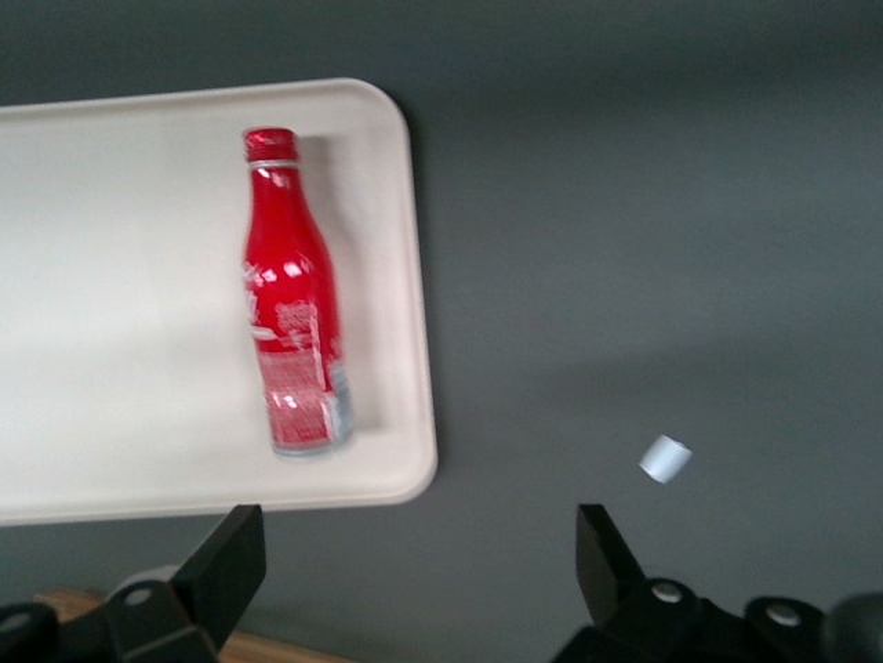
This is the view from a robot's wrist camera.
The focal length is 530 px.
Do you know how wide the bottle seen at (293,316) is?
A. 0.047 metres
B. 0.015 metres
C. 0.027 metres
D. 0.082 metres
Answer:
A
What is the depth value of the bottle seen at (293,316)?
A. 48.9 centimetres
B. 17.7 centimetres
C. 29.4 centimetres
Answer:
C
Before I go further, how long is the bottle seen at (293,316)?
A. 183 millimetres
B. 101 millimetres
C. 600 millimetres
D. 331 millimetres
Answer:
A
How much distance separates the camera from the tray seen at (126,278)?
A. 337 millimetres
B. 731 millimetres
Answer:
A
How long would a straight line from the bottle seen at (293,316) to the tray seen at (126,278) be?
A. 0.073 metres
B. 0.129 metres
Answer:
B
